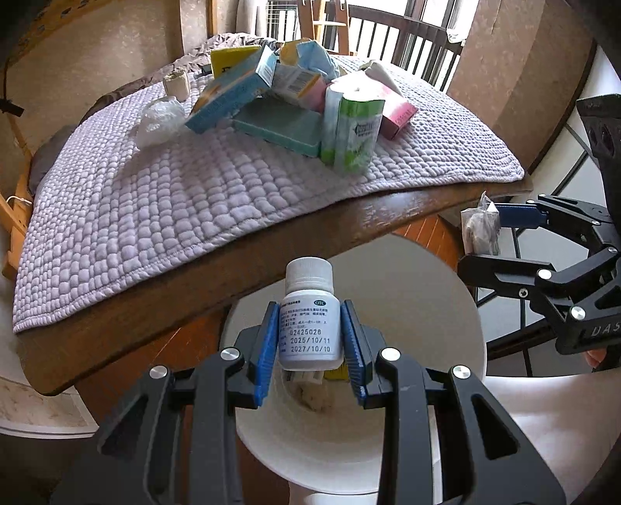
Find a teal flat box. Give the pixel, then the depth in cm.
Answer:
[277, 130], 17.3 cm

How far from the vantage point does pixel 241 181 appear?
0.159 m

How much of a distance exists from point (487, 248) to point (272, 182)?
14.3 centimetres

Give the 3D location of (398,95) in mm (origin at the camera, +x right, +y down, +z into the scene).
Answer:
(109, -192, 226)

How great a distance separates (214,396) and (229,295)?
0.238 feet

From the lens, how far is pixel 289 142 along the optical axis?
0.568ft

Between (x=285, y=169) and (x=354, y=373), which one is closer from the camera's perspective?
(x=354, y=373)

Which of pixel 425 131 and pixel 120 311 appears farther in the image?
pixel 425 131

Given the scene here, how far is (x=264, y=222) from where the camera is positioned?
5.65 inches

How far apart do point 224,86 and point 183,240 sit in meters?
0.141

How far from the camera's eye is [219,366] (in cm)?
6.9

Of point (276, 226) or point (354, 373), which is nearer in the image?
point (354, 373)

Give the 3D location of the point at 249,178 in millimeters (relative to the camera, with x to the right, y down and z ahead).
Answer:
(-41, -54, 161)

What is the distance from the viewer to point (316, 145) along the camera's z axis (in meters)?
0.167

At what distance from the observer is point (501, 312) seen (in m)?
0.697

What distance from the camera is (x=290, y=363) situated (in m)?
0.097

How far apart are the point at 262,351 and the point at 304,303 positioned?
0.101 ft

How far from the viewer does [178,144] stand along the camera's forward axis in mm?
179

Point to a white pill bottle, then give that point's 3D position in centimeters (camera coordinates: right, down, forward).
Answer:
[308, 318], at (0.0, 2.7, 10.1)
